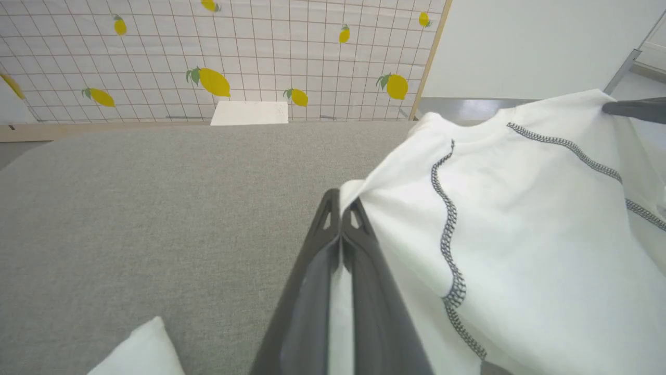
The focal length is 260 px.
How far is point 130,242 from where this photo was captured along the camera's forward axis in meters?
0.210

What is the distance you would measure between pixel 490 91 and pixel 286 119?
992 millimetres

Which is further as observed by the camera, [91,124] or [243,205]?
[91,124]

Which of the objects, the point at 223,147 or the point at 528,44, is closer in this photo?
the point at 223,147

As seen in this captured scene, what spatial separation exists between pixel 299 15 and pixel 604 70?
1537 mm

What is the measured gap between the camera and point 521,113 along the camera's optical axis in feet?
0.787

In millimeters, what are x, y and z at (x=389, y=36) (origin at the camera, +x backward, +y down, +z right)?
(-763, -425, 177)

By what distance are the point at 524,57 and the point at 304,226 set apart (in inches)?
52.48

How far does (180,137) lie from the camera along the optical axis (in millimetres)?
329

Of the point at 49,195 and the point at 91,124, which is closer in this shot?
the point at 49,195

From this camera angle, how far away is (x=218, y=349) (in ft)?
0.522

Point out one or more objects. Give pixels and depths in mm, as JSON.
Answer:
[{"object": "lemon-patterned grid panel", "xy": [260, 52], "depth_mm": 739}]

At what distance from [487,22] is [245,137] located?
1.083 metres

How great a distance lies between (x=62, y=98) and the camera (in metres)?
0.732

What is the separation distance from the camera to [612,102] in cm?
23.3

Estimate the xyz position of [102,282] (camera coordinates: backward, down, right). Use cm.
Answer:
(-18.6, 8.0, -17.4)

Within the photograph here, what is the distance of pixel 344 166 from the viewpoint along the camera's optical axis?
0.982 ft

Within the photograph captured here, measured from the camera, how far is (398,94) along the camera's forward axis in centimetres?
90.1
